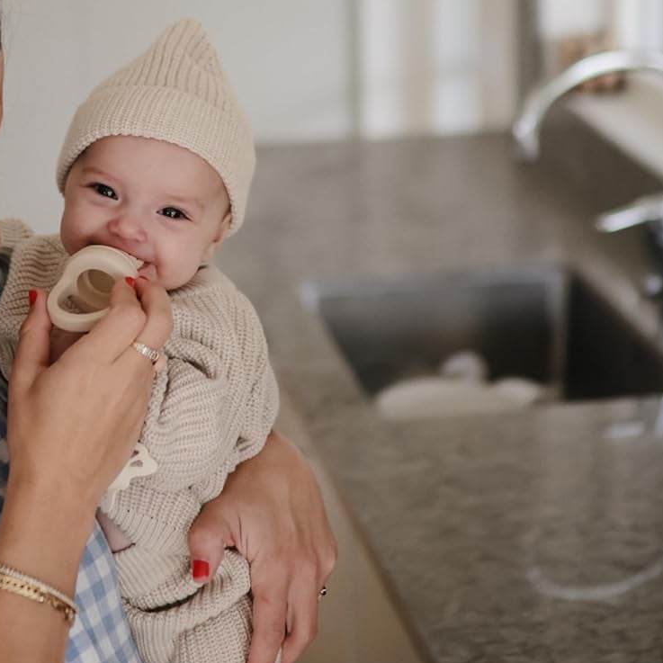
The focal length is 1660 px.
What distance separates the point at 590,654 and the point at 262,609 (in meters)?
0.38

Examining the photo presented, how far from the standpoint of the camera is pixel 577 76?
2335 millimetres

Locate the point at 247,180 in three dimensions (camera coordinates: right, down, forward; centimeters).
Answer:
(-7, -13, 142)

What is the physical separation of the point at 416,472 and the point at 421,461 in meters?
0.04

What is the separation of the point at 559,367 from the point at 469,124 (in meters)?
2.01

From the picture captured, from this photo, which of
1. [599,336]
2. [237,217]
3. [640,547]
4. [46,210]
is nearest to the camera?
[237,217]

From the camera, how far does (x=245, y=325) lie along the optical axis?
1388mm

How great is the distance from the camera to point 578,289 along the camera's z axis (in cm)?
264

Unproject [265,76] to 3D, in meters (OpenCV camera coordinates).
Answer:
(-0.18, -0.70, 4.67)

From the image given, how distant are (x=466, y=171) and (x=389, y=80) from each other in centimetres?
156

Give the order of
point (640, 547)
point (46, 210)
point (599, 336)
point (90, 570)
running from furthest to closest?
point (46, 210), point (599, 336), point (640, 547), point (90, 570)

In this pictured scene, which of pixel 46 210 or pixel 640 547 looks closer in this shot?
pixel 640 547

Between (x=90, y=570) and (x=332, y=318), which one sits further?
(x=332, y=318)

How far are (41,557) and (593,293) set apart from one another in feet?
5.45

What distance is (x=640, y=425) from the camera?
2.13 m

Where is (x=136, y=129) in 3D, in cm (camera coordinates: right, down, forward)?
(-15, -16, 133)

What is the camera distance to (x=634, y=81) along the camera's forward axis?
3.19 metres

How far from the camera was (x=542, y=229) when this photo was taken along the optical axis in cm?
283

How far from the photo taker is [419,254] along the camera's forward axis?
2.72 meters

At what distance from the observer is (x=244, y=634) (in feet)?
4.35

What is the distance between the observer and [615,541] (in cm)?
181

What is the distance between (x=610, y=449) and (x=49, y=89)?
2.81 m

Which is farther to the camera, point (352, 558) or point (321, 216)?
point (321, 216)
